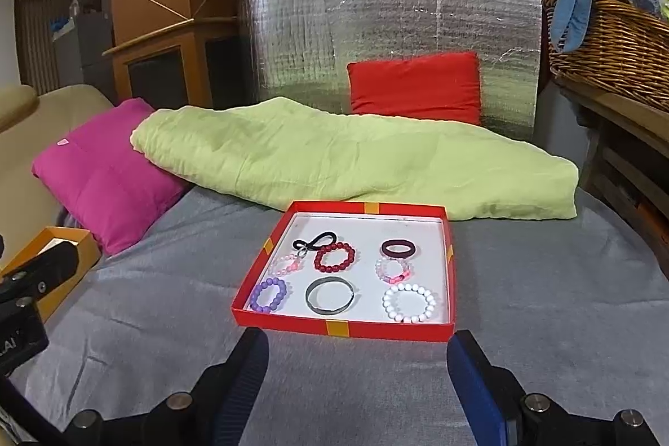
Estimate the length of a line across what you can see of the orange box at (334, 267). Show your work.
Actual size ~ 27.9 cm
Edges: (252, 263), (453, 275)
Size in pixels = sqrt((453 - 252)**2 + (275 - 263)**2) = 201 px
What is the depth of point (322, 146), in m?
0.653
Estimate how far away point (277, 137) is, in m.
0.708
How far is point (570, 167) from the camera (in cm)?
53.0
